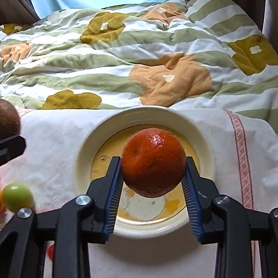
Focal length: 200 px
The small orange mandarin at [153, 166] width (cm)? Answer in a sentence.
A gripper closing on the small orange mandarin at [153, 166] needs an opening of about 3.5 cm.
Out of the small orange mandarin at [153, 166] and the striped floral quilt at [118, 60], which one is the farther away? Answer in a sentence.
Comparing how far the small orange mandarin at [153, 166] and the striped floral quilt at [118, 60] are from the camera, the farther is the striped floral quilt.
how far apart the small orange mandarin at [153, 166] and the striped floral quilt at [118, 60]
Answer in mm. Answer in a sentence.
The direct distance between the small orange mandarin at [153, 166] and the striped floral quilt at [118, 60] works out to 712 mm.
